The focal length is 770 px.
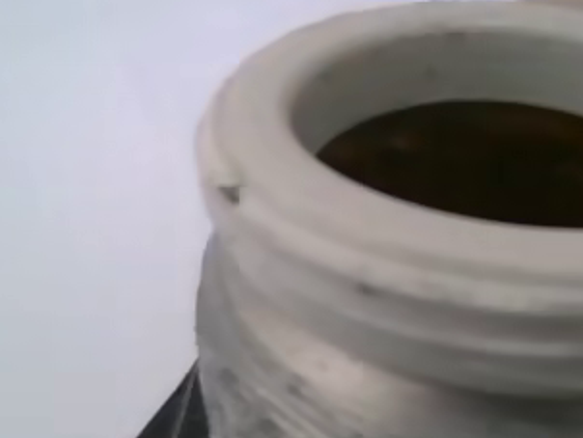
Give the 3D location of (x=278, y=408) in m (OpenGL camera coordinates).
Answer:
(-0.001, -0.014, -0.055)

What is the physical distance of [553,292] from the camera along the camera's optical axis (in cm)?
5.2

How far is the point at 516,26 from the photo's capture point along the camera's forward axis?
6.2cm

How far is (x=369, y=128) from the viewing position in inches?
2.60

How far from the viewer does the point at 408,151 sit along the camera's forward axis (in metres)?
0.07

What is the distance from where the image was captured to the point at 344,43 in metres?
0.06

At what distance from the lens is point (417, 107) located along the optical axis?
0.07 metres

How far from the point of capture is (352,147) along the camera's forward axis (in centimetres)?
6.7

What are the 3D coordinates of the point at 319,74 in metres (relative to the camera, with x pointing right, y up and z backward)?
(0.002, 0.011, -0.061)

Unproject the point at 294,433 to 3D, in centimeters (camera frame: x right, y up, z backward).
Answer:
(0.0, -1.6, -5.4)

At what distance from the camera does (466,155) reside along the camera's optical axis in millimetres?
68

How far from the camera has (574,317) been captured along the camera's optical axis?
0.171ft
